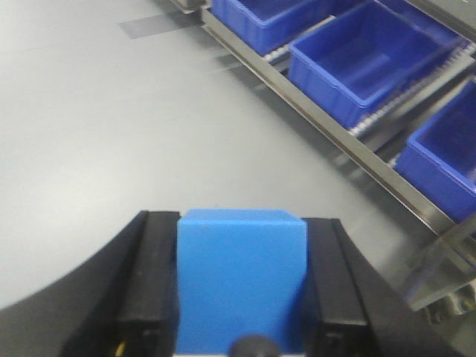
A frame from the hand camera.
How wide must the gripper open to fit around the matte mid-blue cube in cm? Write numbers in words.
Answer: four centimetres
